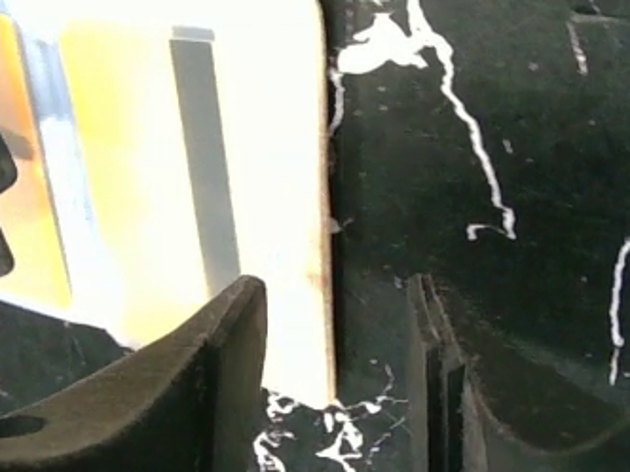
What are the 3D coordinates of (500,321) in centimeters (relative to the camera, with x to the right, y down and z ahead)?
(4.1, 1.9, 16.4)

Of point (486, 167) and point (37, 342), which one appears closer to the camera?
point (486, 167)

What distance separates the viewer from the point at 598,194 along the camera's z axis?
0.140m

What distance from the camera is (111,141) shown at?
192 millimetres

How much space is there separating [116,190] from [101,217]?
0.012 m

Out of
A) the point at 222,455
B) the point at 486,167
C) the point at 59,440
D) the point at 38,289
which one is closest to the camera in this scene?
the point at 59,440

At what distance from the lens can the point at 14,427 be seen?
74 mm

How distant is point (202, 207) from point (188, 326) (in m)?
0.076

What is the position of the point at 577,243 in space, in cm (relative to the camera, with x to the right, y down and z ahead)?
(5.3, 0.2, 14.7)

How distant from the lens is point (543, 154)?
0.143 m

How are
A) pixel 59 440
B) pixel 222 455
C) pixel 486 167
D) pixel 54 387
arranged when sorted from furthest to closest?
1. pixel 54 387
2. pixel 486 167
3. pixel 222 455
4. pixel 59 440

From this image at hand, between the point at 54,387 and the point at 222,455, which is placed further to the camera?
the point at 54,387

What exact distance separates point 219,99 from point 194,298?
0.192ft

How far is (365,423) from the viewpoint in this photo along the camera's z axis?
19.8 cm

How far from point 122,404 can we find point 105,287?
5.65 inches

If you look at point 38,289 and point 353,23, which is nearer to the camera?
point 353,23

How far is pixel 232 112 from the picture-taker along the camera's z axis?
0.171 m

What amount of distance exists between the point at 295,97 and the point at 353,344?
64 mm

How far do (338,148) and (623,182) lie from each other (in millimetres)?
61

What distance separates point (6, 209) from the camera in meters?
0.227

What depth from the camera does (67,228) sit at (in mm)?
216

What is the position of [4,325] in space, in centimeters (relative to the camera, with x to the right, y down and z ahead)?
(-10.4, 3.0, 26.1)

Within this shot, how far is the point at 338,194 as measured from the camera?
6.71 inches
